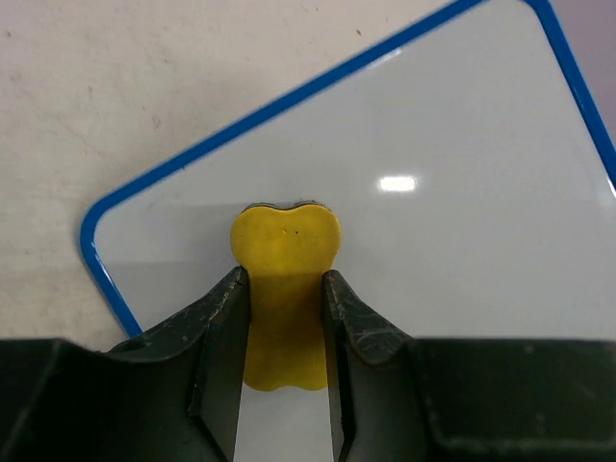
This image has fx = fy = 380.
What is the distance between the spot at column 540, row 28 and the spot at column 79, row 71, measured point to point? Use millimetres.
204
The spot at column 361, row 337 from the eraser at column 284, row 289, distance? Use millimetres.
61
